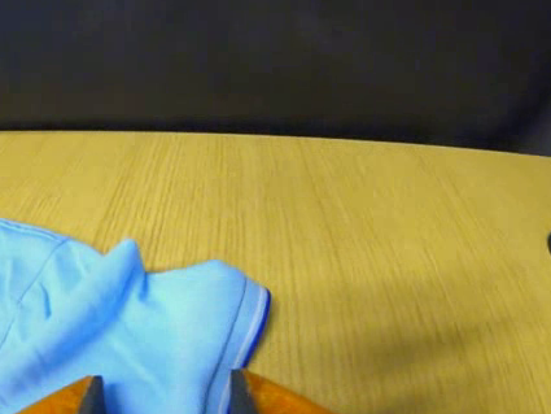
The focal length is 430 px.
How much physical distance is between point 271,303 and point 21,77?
0.855 feet

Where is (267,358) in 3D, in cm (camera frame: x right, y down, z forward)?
(0.0, 7.3, 16.7)

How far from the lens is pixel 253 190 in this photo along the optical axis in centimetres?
26.7

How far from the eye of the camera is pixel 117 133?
309 millimetres

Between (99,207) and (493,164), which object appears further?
(493,164)

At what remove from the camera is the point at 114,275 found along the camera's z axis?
0.177 meters

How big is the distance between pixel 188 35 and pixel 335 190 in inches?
6.18

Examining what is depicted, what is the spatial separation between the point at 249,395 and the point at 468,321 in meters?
0.134

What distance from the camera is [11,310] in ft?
0.519

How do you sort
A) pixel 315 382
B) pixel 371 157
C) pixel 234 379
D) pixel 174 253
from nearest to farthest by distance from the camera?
pixel 234 379, pixel 315 382, pixel 174 253, pixel 371 157

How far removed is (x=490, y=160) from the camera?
0.355m

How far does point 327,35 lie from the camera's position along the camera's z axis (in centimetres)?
27.8

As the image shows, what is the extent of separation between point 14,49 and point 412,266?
0.317 metres

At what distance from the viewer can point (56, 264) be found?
0.614 ft

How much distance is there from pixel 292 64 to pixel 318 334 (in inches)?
8.39

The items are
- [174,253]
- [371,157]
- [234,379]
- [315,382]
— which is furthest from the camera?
[371,157]

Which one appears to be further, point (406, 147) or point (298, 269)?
point (406, 147)

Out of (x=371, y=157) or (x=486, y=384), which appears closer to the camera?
(x=486, y=384)

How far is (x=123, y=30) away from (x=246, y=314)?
0.227m

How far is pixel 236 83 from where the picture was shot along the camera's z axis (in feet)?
0.975

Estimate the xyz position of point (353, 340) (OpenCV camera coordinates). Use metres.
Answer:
(0.039, 0.068, 0.181)

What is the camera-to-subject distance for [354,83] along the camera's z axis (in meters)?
0.310

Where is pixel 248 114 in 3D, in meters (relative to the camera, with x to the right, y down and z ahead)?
(-0.019, -0.081, 0.318)
